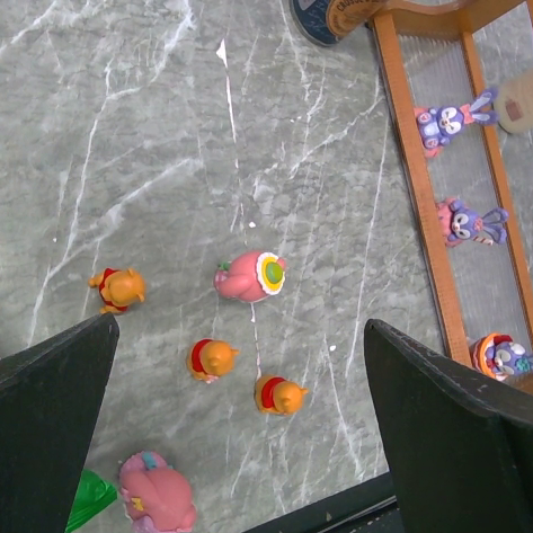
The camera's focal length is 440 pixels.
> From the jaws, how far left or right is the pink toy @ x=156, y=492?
Left by 5.6 cm.
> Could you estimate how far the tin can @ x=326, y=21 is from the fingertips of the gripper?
40.0 cm.
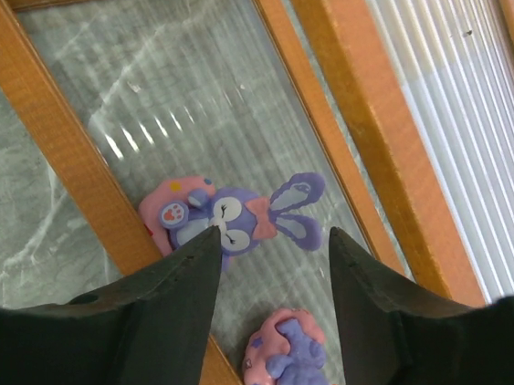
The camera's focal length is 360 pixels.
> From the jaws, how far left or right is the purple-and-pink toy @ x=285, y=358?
Right by 0.4 cm.
